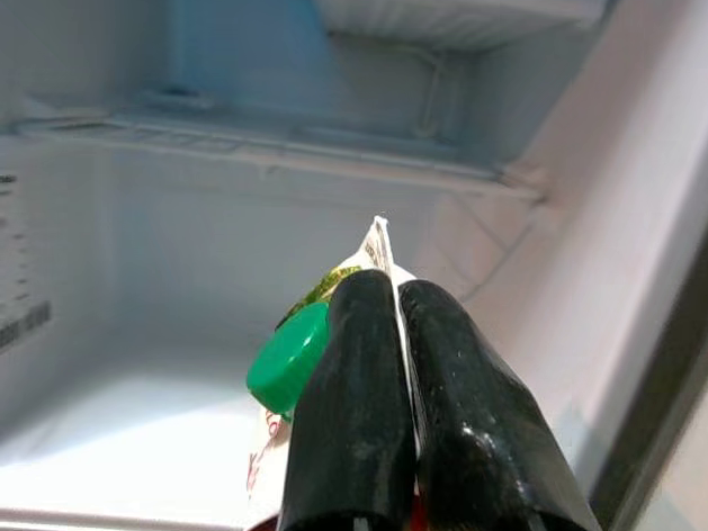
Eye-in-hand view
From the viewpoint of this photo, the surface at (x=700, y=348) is 7.3in away.
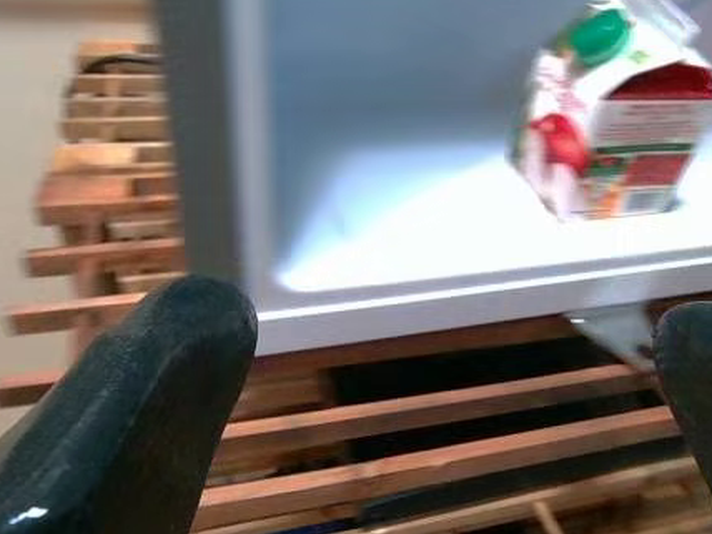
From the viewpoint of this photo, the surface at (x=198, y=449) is 3.4in away.
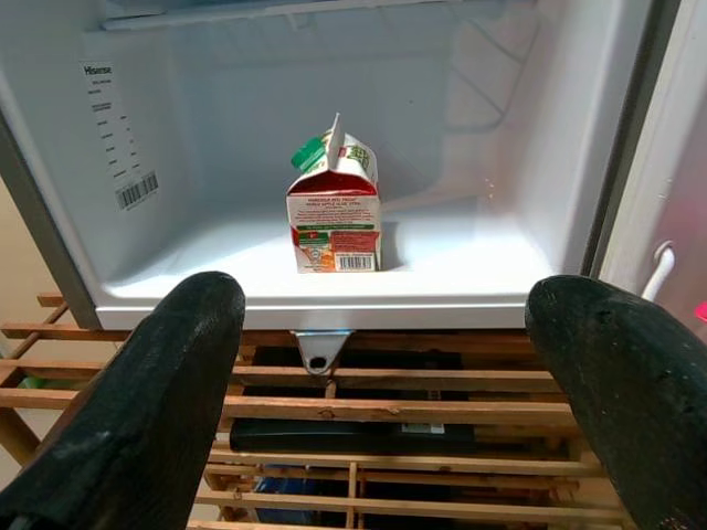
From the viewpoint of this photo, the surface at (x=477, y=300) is 13.1in away.
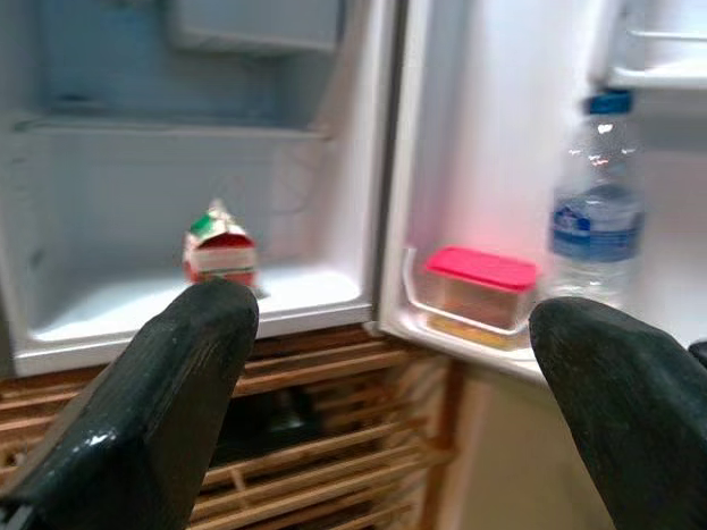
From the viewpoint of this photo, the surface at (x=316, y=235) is 26.8in away.
